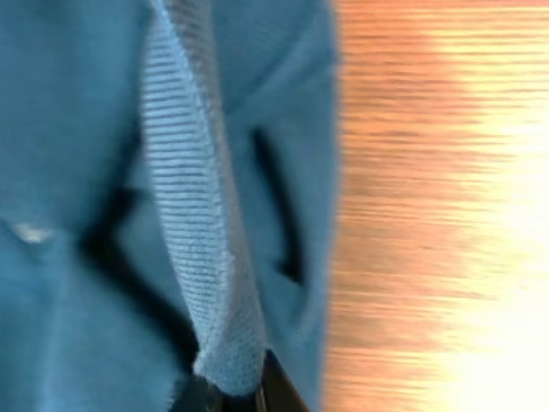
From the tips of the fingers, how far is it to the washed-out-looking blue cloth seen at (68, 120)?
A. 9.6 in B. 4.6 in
B.
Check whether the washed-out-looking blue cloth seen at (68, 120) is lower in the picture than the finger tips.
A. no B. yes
A.
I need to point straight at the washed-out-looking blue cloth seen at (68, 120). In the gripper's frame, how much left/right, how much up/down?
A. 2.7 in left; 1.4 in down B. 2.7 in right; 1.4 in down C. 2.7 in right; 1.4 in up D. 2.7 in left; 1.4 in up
D.
